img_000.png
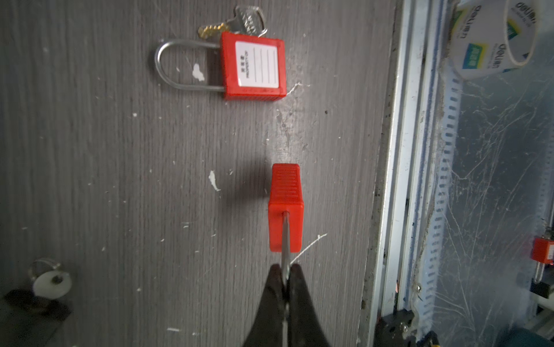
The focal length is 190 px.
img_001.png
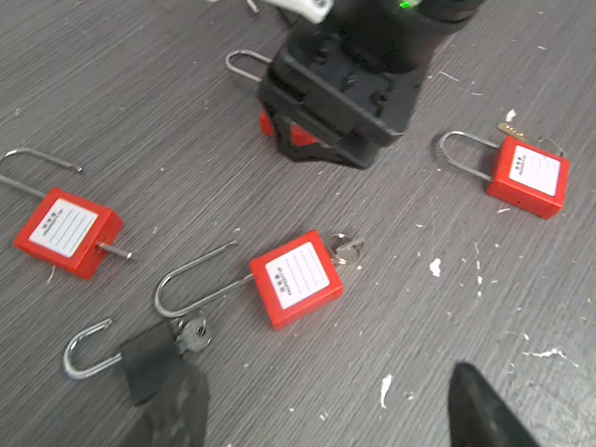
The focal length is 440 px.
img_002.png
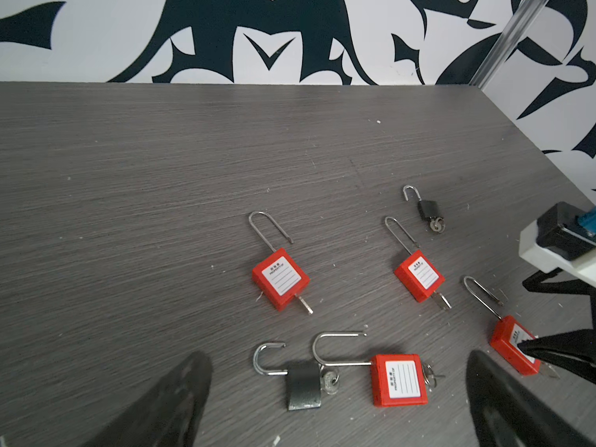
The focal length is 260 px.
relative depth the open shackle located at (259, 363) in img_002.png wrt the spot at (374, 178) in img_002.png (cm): -14.7
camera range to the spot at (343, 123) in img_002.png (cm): 45.3
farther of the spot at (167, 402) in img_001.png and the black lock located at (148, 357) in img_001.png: black lock located at (148, 357) in img_001.png
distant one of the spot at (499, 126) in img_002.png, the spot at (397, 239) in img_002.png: spot at (499, 126) in img_002.png
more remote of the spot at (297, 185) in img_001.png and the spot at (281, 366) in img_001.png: spot at (297, 185) in img_001.png
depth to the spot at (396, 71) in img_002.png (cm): 57.2
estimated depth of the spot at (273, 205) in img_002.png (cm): 34.0
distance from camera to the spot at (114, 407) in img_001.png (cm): 26.3
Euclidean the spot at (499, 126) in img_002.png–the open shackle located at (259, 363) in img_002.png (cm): 68.6
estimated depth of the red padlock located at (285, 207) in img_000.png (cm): 10.7
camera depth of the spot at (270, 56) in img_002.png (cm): 46.5
